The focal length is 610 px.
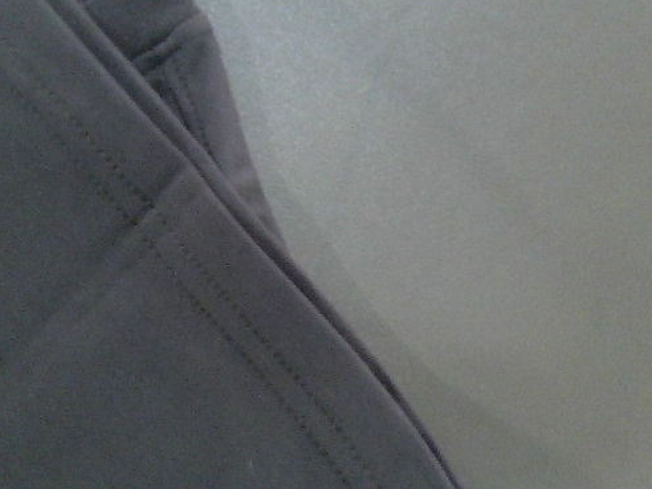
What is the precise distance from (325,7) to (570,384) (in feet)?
0.365

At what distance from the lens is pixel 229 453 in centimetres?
14.3

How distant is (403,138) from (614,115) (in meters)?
0.053

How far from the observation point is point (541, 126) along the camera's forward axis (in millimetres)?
154

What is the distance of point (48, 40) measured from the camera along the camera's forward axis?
14.8cm

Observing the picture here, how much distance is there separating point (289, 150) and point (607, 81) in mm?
81

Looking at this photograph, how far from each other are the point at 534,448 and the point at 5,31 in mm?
163

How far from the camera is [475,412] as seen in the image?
14.8 centimetres

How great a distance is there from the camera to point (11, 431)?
0.464 ft

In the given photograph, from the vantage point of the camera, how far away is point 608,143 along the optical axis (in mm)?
154

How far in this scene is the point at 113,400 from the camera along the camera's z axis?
143mm

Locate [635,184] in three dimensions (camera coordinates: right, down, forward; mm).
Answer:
(77, -15, 154)

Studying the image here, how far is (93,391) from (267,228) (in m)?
0.056

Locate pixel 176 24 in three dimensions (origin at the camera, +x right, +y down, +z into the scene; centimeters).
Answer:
(-3.6, -5.3, 14.9)

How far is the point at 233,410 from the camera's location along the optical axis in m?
0.144

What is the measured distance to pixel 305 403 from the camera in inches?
5.63

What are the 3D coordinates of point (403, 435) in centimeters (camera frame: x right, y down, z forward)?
(1.8, 4.4, 14.1)
